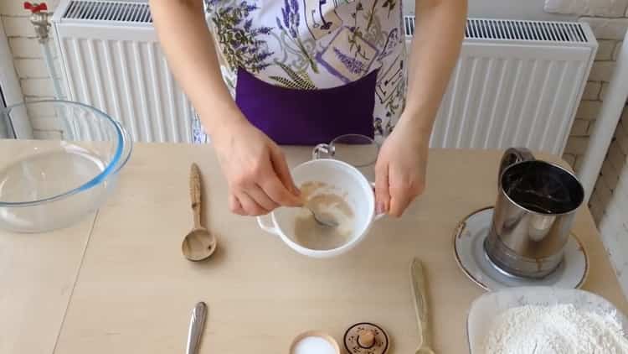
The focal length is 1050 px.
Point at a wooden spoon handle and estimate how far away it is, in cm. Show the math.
Pixel: (420, 300)
Opposite edges: (415, 258), (425, 346)
Span in pixels = √((425 − 415)² + (346 − 258)²) = 89 px
True span ≈ 11.8 cm
Distance from the camera = focal length × true span ÷ span in pixels = 1050 × 11.8 ÷ 89 = 139.2 cm
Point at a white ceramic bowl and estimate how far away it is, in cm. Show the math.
Pixel: (342, 186)
Opposite edges: (270, 232), (368, 182)
Span in pixels = √((368 − 270)² + (232 − 182)²) = 110 px
True span ≈ 15.5 cm
Distance from the camera = focal length × true span ÷ span in pixels = 1050 × 15.5 ÷ 110 = 148.0 cm
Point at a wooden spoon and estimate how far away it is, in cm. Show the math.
Pixel: (199, 232)
Opposite edges: (194, 163), (199, 260)
Span in pixels = √((199 − 194)² + (260 − 163)²) = 97 px
True span ≈ 13.6 cm
Distance from the camera = focal length × true span ÷ span in pixels = 1050 × 13.6 ÷ 97 = 147.2 cm
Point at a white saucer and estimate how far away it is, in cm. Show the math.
Pixel: (497, 278)
Opposite edges: (454, 244), (584, 276)
Span in pixels = √((584 − 454)² + (276 − 244)²) = 134 px
True span ≈ 18.8 cm
Distance from the camera = focal length × true span ÷ span in pixels = 1050 × 18.8 ÷ 134 = 147.3 cm
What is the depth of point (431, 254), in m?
1.476
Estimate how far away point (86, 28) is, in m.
2.087
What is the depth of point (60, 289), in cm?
141.8
